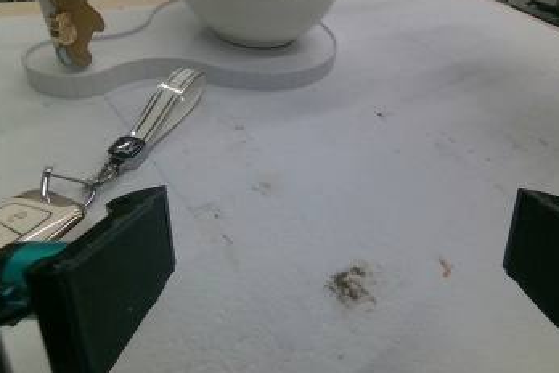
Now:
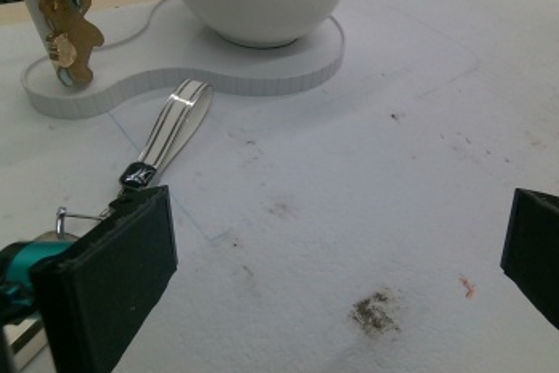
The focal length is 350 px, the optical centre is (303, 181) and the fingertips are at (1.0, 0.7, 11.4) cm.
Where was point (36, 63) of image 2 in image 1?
[37, 46]
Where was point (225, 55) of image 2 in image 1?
[221, 51]
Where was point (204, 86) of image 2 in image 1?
[197, 73]
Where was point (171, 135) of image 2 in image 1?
[162, 115]
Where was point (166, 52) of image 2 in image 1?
[164, 45]
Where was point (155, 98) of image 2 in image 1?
[149, 86]
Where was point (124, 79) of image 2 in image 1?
[121, 64]
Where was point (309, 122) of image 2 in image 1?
[297, 115]
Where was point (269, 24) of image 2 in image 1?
[264, 22]
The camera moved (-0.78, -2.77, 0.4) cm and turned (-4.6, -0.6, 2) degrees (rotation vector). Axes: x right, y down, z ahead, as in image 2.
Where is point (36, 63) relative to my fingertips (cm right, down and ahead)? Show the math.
Match in image 1: (37, 46)
Lens distortion: small
Without the rotation = (37, 46) rotated by (4.6, 0.6, -2) degrees = (29, 24)
Shift in y = 24 - 63 = -39 px
Pixels from centre = 24 - 181 = -157 px
Depth = (focal length * move down - pixels from centre * move ahead) / shift = (350 * (-2.77) - (-157) * 0.4) / (-39) = (-969.5 - (-62.8)) / (-39) = -906.7 / (-39) = 23.2 cm
Right of the camera ≈ -18.0 cm
Down from the camera ≈ -8.0 cm
From the fingertips = (right, down, depth) - fingertips = (-18.0, -8.0, 23.2) - (1.0, 0.7, 11.4) = (-19.0, -8.7, 11.8) cm
Is that point where the fingertips would close? no
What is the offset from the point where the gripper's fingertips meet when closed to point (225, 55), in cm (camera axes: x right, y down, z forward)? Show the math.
Match in image 1: (221, 51)
Lens distortion: small
Without the rotation = (221, 51) rotated by (4.6, 0.6, -2) degrees = (217, 21)
Shift in y = 21 - 55 = -34 px
Pixels from centre = 21 - 181 = -160 px
Depth = (focal length * move down - pixels from centre * move ahead) / shift = (350 * (-2.77) - (-160) * 0.4) / (-34) = (-969.5 - (-64)) / (-34) = -905.5 / (-34) = 26.6 cm
Right of the camera = (x - centre x) * depth / focal length = (225 - 303) * 26.6 / 350 = -5.9 cm
Down from the camera = (y - centre y) * depth / focal length = (55 - 181) * 26.6 / 350 = -9.6 cm
From the fingertips = (right, down, depth) - fingertips = (-5.9, -9.6, 26.6) - (1.0, 0.7, 11.4) = (-6.9, -10.3, 15.2) cm
Is that point where the fingertips would close? no
